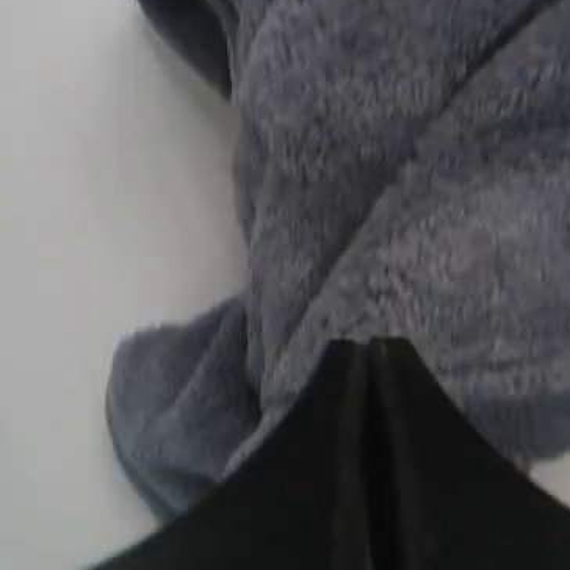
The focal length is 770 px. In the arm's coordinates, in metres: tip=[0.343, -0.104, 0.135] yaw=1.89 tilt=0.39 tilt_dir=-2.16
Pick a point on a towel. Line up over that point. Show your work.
Towel: pixel (483, 77)
Spot straight below the gripper: (475, 287)
Gap right in the picture ≈ 0.012 m
Gap up in the picture ≈ 0.060 m
Picture right, in the arm's axes = (cos(yaw), sin(yaw)) = (cos(1.89), sin(1.89)) = (-0.314, 0.949)
Picture up, in the arm's axes = (-sin(yaw), cos(yaw)) = (-0.949, -0.314)
Move = gap right · picture right + gap up · picture up = 0.012 · (-0.314, 0.949) + 0.060 · (-0.949, -0.314) = (-0.061, -0.007) m
Goal = tip + move = (0.343, -0.104) + (-0.061, -0.007) = (0.282, -0.111) m
Length of the move = √((-0.061)² + (-0.007)²) = 0.061 m
Lined up before moving (within 0.02 m)? 0.061 ≥ 0.02, so no
